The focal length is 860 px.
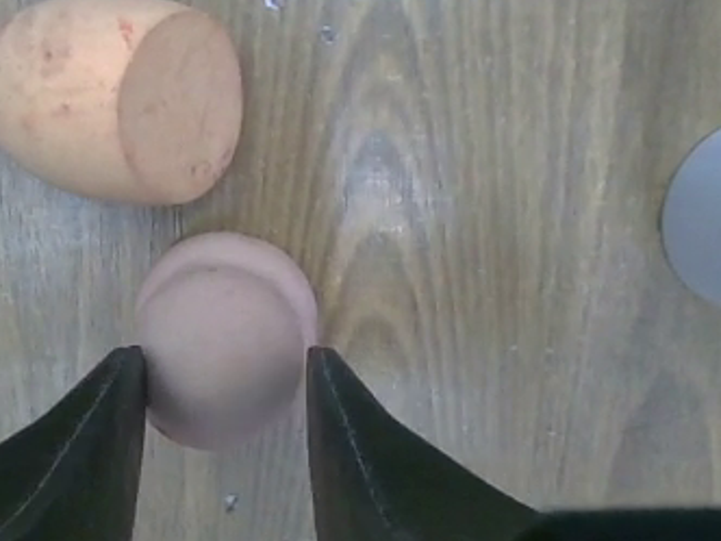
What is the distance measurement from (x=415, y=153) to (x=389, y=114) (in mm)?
10

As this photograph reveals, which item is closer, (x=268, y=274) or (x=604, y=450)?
(x=268, y=274)

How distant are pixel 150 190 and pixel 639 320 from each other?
0.379 ft

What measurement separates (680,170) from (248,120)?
0.310 feet

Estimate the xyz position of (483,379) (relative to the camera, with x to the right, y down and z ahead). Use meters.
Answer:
(0.028, 0.025, 0.202)

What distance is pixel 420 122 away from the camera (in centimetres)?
18.7

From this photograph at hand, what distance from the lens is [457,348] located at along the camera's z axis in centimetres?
19.9

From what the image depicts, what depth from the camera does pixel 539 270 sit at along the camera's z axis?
0.197 meters

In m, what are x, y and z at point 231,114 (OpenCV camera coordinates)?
(-0.026, -0.031, 0.169)

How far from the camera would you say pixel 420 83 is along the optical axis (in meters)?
0.185

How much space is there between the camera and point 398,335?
197mm

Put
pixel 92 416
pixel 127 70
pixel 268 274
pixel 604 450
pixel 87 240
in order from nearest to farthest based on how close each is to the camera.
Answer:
pixel 92 416 < pixel 127 70 < pixel 268 274 < pixel 87 240 < pixel 604 450

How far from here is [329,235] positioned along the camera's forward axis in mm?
190

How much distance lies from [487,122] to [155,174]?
7.5 centimetres

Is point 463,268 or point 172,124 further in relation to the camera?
point 463,268

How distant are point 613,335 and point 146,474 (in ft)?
0.371

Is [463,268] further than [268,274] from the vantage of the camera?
Yes

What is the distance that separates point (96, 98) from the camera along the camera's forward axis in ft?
0.462

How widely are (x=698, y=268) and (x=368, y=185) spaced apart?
71mm

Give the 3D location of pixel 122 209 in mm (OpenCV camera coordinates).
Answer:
(-53, -14, 184)

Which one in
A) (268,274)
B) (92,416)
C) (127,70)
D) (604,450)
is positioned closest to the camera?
(92,416)

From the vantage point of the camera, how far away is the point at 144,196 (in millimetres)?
155

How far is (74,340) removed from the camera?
0.622ft
